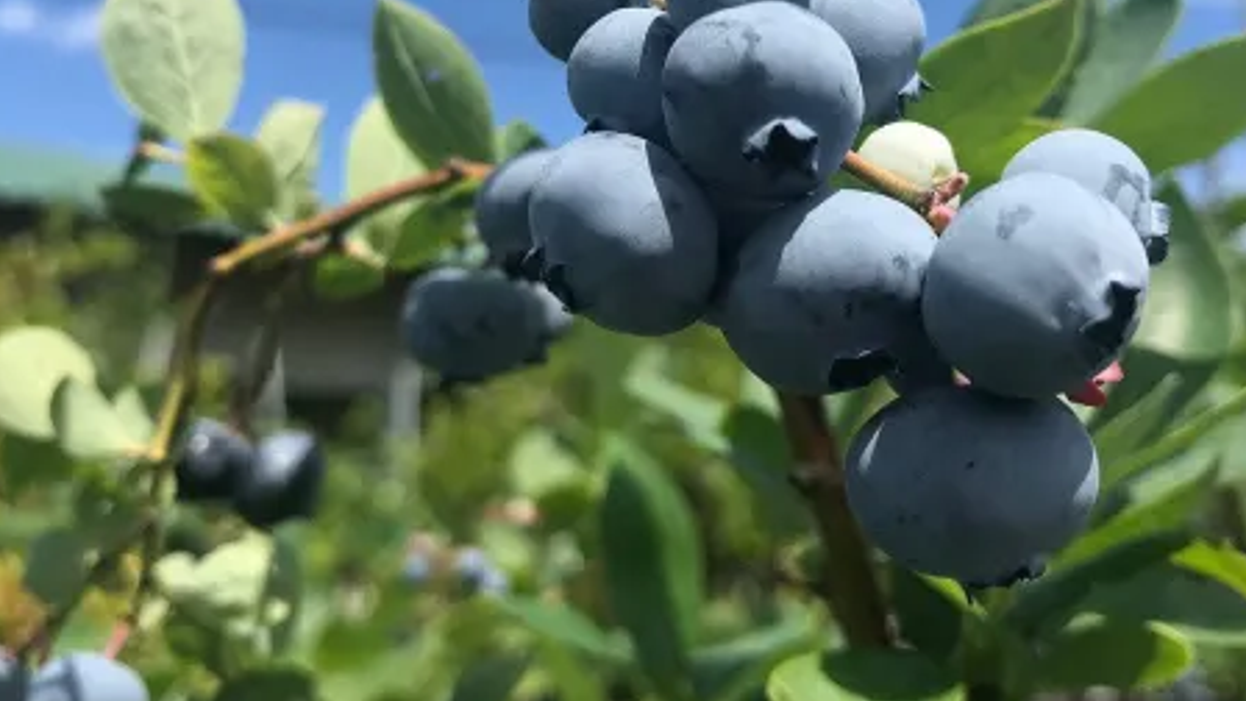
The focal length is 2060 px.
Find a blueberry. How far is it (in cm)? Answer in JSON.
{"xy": [972, 482], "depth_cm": 12.6}
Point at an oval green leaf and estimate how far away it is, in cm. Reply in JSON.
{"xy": [649, 560], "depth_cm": 22.6}
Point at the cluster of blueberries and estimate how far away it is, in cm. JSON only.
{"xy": [796, 248], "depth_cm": 12.8}
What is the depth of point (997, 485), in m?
0.13
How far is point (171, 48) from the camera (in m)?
0.21
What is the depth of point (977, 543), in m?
0.13
